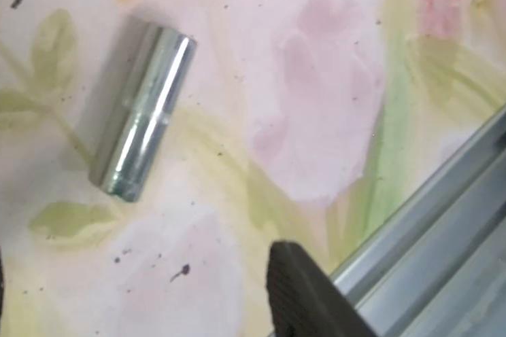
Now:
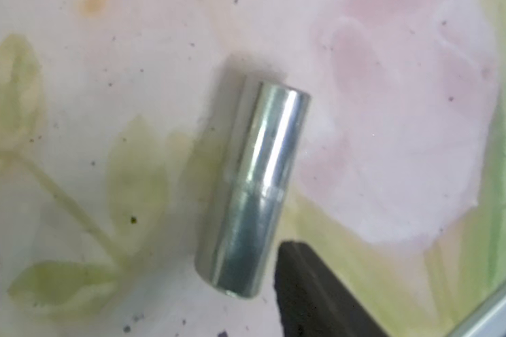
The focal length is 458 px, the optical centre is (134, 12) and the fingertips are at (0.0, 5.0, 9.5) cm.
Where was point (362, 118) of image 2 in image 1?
[298, 106]
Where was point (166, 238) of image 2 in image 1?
[155, 188]
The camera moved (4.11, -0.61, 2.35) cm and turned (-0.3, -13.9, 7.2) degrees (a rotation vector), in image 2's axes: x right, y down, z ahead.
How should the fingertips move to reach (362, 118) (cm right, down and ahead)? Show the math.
In image 1: (298, 106)
Lens distortion: small
Without the rotation = (298, 106) rotated by (0.3, 13.9, -7.2) degrees = (450, 84)
Shift in x = 450 − 362 = 88 px
Pixels from centre = 450 − 134 = 316 px
Depth = (focal length × move right − pixels from centre × move ahead) / shift = (458 × 4.11 − 316 × 2.35) / 88 = (1882.38 − 742.6) / 88 = 1139.78 / 88 = 13.0 cm
Right of the camera ≈ 6.5 cm
Down from the camera ≈ 2.8 cm
Offset = (right, down, depth) − fingertips = (6.5, 2.8, 13.0) − (0.0, 5.0, 9.5) = (6.5, -2.2, 3.5) cm
Between the fingers? no
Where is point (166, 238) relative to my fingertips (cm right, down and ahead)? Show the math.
In image 1: (155, 188)
Lens distortion: small
Without the rotation = (155, 188) rotated by (0.3, 13.9, -7.2) degrees = (293, 182)
Shift in x = 293 − 166 = 127 px
Pixels from centre = 293 − 134 = 159 px
Depth = (focal length × move right − pixels from centre × move ahead) / shift = (458 × 4.11 − 159 × 2.35) / 127 = (1882.38 − 373.65) / 127 = 1508.73 / 127 = 11.9 cm
Right of the camera ≈ 0.9 cm
Down from the camera ≈ 5.5 cm
Offset = (right, down, depth) − fingertips = (0.9, 5.5, 11.9) − (0.0, 5.0, 9.5) = (0.9, 0.5, 2.4) cm
Between the fingers? no
